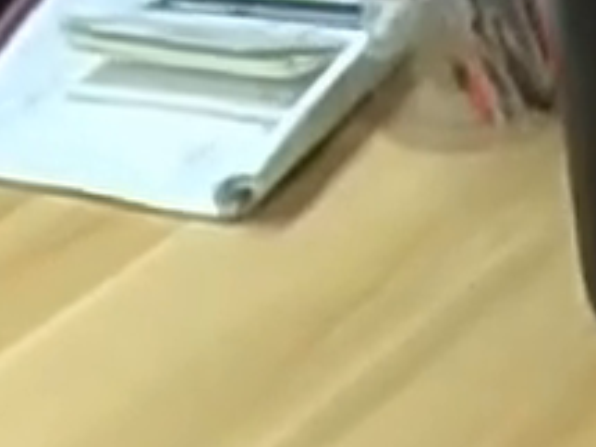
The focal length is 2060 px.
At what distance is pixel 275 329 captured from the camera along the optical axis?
2.647 feet

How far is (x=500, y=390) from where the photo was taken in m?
0.74

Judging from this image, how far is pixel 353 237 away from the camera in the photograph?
0.85 meters

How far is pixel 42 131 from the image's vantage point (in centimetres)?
97.0

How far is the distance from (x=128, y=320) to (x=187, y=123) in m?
0.15

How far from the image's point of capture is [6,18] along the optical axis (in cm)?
105.6

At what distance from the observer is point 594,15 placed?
2.296 feet

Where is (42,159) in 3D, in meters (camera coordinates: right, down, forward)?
(-0.115, -0.028, 0.958)

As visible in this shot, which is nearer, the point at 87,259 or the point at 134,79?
the point at 87,259

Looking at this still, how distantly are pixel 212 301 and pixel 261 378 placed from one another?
2.52 inches

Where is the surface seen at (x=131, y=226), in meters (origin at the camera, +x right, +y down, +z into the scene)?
(-0.071, 0.002, 0.901)

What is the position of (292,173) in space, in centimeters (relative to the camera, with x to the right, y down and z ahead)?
(-0.2, -2.1, 89.1)

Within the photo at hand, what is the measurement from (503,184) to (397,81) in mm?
93

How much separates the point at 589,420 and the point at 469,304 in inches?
3.62

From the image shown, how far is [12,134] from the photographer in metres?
0.97

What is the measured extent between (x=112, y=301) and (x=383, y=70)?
0.16 m

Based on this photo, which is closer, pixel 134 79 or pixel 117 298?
pixel 117 298

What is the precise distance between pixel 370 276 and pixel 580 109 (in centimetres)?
13.9

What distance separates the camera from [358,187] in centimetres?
88.8

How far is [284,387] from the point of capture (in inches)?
30.54
